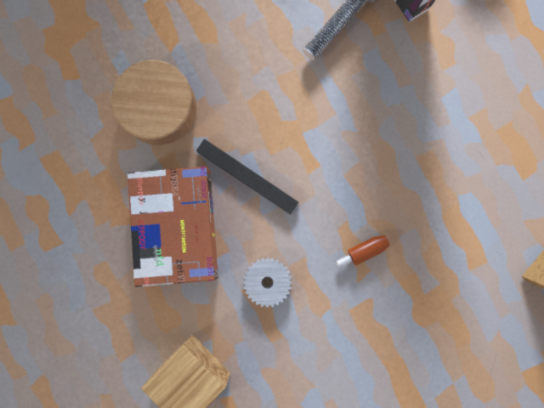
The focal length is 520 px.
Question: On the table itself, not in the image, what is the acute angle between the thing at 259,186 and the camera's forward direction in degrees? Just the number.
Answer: 55

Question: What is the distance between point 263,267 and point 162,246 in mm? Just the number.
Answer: 69

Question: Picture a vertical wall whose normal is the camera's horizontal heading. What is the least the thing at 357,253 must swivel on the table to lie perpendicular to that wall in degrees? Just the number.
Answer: 65

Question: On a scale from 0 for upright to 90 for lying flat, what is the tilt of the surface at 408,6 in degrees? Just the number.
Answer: 0

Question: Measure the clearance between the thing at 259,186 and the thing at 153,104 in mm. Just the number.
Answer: 14

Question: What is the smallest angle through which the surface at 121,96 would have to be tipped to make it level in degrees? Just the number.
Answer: 0

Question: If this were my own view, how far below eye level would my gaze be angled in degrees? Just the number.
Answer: 86

